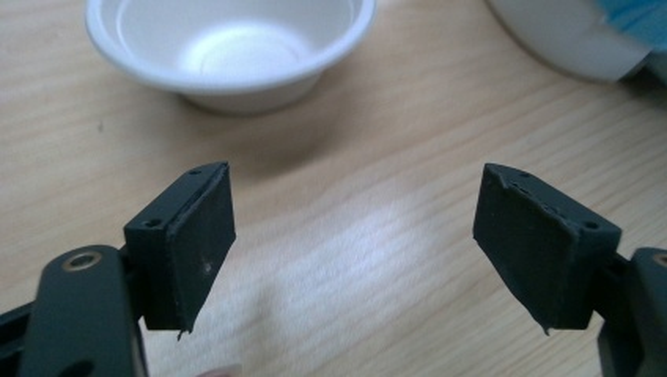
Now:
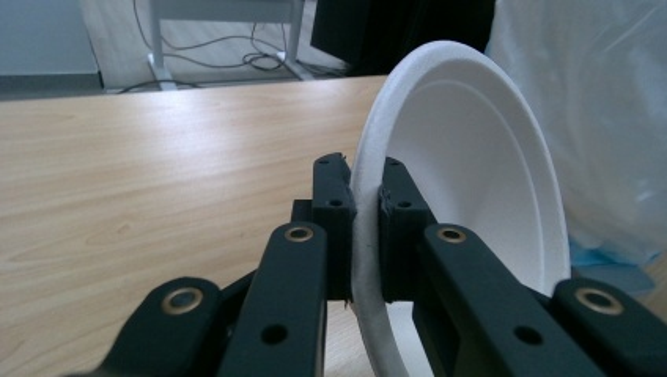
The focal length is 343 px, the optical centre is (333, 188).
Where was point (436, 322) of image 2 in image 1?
on the gripper
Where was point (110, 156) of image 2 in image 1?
out of view
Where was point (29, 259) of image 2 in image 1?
out of view
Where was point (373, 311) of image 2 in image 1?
moved
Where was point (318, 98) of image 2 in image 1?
out of view
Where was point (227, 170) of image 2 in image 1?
out of view
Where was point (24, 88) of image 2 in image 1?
out of view
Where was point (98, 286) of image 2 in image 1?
[15, 91]
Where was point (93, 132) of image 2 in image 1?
out of view
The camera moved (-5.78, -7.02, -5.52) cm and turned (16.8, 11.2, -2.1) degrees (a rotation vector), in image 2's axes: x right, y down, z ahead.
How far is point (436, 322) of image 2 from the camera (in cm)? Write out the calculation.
Same point in image 1: it moves with the camera, so can't triangulate
Depth: about 7.4 cm
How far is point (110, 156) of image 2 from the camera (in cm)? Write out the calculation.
Same point in image 1: out of view, so can't triangulate
Depth: about 29.9 cm
